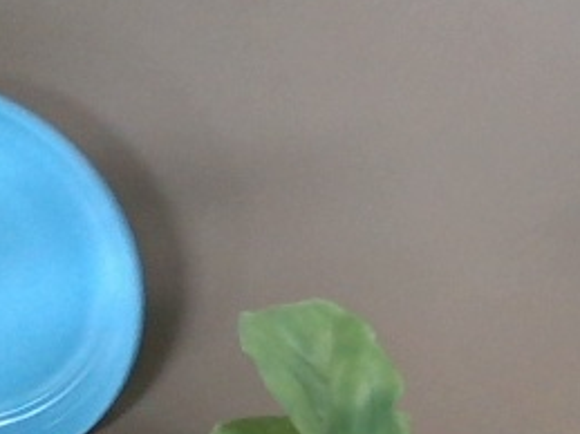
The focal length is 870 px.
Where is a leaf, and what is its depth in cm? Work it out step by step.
Pixel: (316, 354)
Endpoints: (296, 427), (396, 373)
Size in pixels = √((396 − 296)² + (427 − 373)²) = 114 px
Actual size ≈ 2.2 cm
Depth = focal length × actual size ÷ size in pixels = 870 × 2.2 ÷ 114 = 16.8 cm
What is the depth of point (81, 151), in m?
0.41
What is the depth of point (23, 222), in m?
0.40
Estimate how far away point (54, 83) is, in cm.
39.7
